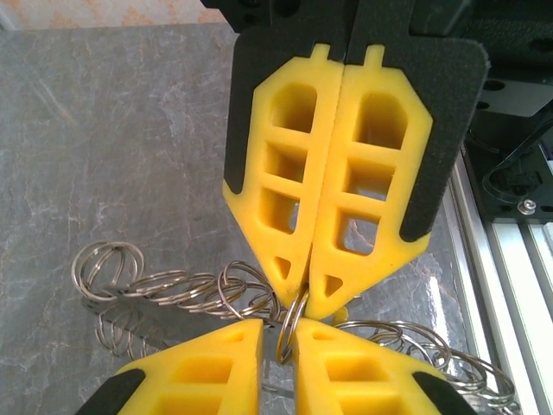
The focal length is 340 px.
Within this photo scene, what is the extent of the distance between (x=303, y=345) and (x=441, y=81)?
0.061m

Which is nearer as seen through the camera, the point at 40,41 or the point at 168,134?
the point at 168,134

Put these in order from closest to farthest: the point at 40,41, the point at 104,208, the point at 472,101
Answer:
1. the point at 472,101
2. the point at 104,208
3. the point at 40,41

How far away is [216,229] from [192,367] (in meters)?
0.253

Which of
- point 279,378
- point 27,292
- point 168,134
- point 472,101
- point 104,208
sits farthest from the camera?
point 168,134

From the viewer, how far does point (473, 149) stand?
33.3 cm

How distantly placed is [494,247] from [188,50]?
0.456 m

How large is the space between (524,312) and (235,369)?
11.21 inches

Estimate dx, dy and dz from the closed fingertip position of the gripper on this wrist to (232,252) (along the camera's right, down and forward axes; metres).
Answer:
(-0.038, 0.005, 0.214)

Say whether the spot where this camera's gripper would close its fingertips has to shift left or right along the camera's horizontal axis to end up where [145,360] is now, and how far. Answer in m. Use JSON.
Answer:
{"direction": "left", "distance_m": 0.027}

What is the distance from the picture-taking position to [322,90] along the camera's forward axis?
0.247 ft

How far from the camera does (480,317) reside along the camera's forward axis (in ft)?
0.858

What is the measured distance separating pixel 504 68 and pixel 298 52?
6.3 cm

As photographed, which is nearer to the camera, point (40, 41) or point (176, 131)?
point (176, 131)

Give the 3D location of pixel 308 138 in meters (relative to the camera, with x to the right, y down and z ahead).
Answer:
(0.008, -0.016, 0.079)

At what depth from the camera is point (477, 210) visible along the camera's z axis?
0.311 metres

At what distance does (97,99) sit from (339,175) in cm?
46.4

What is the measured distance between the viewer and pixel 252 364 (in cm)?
6.7

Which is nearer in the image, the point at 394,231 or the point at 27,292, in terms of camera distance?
the point at 394,231

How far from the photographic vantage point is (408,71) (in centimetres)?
6.8

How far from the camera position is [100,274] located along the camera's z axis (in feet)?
1.007

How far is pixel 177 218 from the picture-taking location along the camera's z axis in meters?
0.333

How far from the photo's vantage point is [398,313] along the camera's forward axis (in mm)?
266

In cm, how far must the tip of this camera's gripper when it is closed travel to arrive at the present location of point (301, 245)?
2.8

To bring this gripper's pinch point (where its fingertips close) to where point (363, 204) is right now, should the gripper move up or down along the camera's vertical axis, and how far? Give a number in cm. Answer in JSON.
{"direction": "up", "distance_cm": 3.6}

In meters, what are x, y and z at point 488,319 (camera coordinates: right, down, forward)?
(0.168, 0.086, 0.262)

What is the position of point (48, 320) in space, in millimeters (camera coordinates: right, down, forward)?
(-191, 96, 287)
